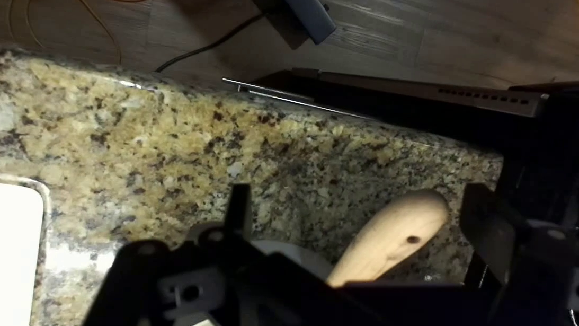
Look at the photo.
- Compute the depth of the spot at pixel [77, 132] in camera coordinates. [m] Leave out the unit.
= 0.274
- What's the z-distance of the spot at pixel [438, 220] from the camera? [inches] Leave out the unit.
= 6.0
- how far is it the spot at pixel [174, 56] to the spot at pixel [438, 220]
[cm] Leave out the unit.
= 105.2
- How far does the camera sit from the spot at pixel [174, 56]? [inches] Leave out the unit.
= 42.5
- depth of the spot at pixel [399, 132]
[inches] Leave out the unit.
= 13.9
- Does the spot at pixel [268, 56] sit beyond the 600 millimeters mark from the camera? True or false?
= true
